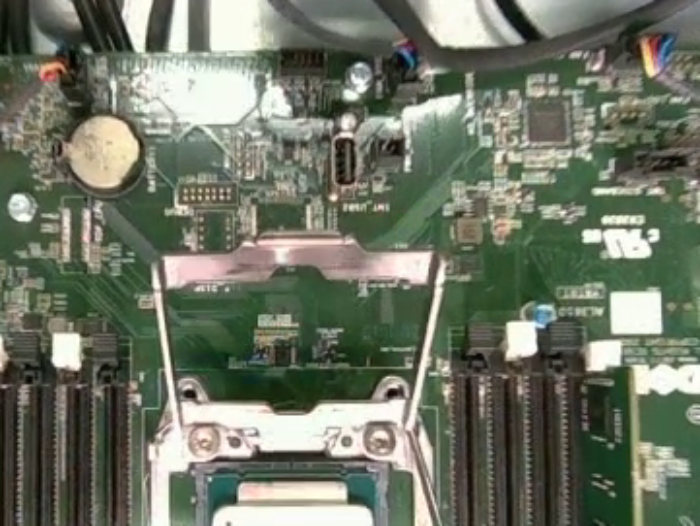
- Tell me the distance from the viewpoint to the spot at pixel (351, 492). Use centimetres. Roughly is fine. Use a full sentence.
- Looking through the camera, the spot at pixel (351, 492) is about 20 cm away.
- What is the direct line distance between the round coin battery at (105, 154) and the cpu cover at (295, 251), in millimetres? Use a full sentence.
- distance from the round coin battery at (105, 154) to the cpu cover at (295, 251) is roughly 78 mm
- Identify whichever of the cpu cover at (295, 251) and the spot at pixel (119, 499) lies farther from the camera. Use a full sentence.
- Of the two, the cpu cover at (295, 251) and the spot at pixel (119, 499), the farther is the spot at pixel (119, 499).
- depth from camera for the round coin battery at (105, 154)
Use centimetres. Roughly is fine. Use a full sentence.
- Measured from the camera, the round coin battery at (105, 154) is 20 cm away.
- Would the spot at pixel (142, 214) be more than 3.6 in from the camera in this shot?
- Yes
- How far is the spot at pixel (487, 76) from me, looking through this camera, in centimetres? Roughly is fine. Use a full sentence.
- From where the picture was taken, the spot at pixel (487, 76) is about 22 cm away.
